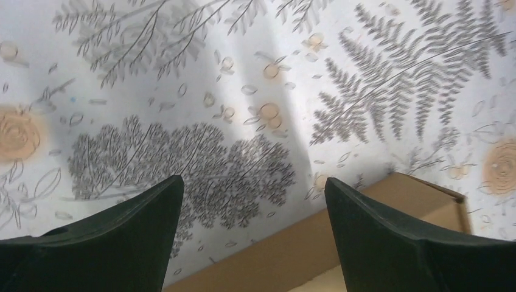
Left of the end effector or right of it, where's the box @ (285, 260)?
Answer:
right
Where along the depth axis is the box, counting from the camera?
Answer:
roughly 0.153 m
